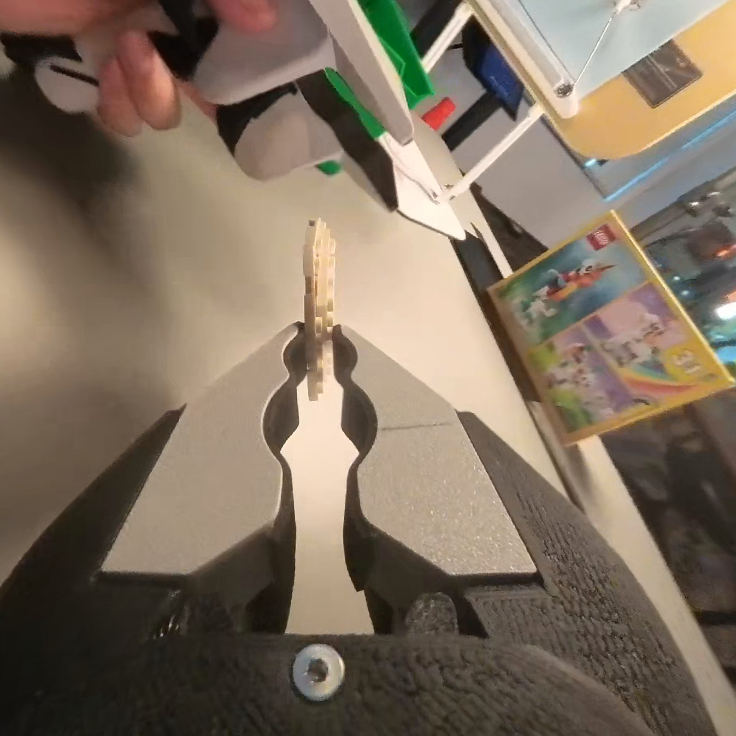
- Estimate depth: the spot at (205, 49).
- 157 millimeters
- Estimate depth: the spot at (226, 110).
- 204 millimeters
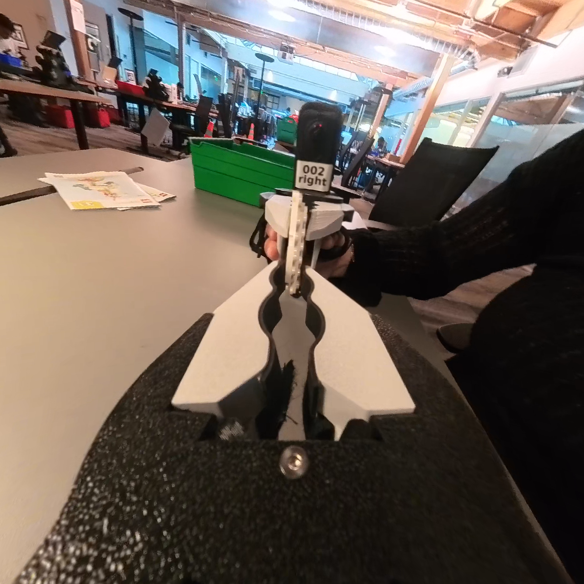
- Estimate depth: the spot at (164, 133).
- 3704 millimeters
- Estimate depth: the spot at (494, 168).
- 4322 millimeters
